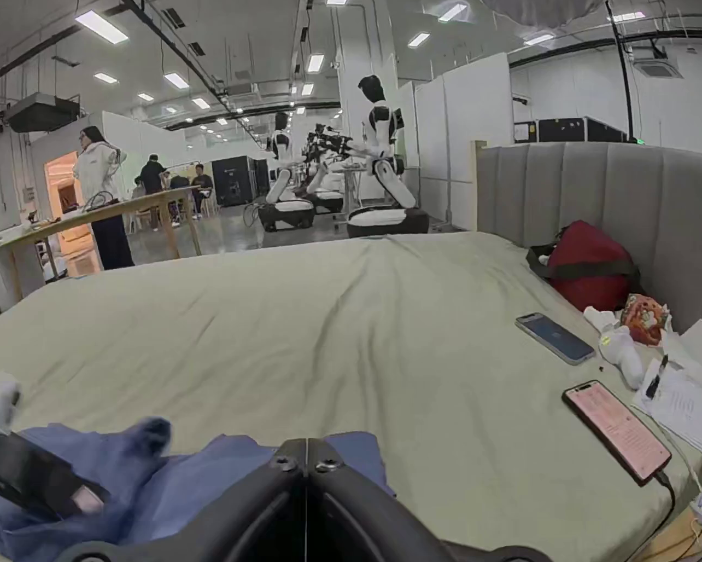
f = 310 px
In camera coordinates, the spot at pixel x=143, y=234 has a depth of 5.50 m.
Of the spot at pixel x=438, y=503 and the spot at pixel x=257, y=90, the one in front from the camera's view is the spot at pixel x=438, y=503.
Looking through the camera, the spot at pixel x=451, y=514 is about 0.20 m away.
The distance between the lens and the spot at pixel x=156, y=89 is 6.07 m.
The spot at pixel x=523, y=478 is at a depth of 0.23 m.
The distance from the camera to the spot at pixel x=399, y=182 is 2.62 m.
